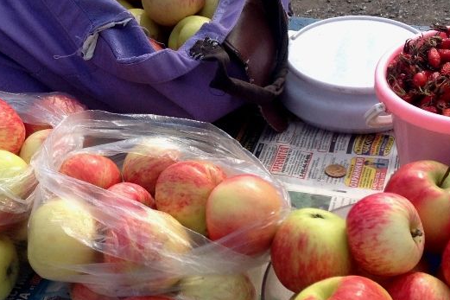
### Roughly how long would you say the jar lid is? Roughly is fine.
14 cm

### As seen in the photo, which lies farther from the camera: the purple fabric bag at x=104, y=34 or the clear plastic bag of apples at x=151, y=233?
The purple fabric bag

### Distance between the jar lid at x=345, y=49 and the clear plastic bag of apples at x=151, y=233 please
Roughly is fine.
38 cm

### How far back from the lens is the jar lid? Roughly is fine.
109 cm

